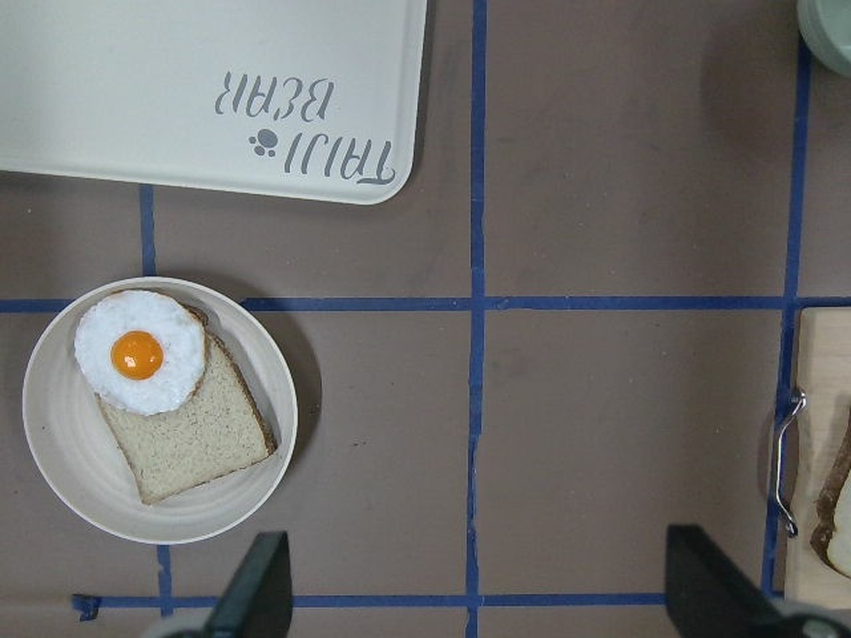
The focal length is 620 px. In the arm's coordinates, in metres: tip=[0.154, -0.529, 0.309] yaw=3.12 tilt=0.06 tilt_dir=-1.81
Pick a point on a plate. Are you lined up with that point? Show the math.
Plate: pixel (67, 491)
Going straight down, the gripper lands at: (440, 374)
Offset right in the image ≈ -0.276 m
Offset up in the image ≈ -0.078 m
Image right, in the arm's axes = (cos(yaw), sin(yaw)) = (cos(3.12), sin(3.12)) = (-1.000, 0.022)
Image up, in the arm's axes = (-sin(yaw), cos(yaw)) = (-0.022, -1.000)
Move = offset right * image right + offset up * image up = -0.276 * (-1.000, 0.022) + (-0.078) * (-0.022, -1.000) = (0.278, 0.072) m
Target = tip + move = (0.154, -0.529) + (0.278, 0.072) = (0.432, -0.457) m
Distance to move = sqrt(0.278^2 + 0.072^2) = 0.287 m
Lined up (within 0.02 m)? 0.287 >= 0.02, so no
